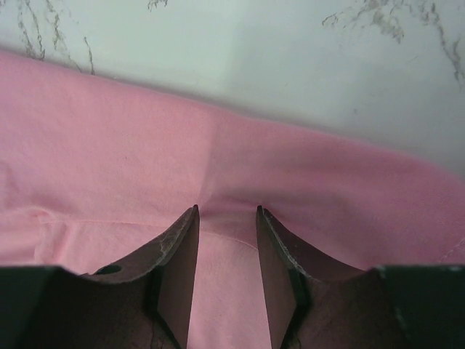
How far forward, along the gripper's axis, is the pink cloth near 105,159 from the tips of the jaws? 0.038 meters
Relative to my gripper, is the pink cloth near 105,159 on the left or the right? left
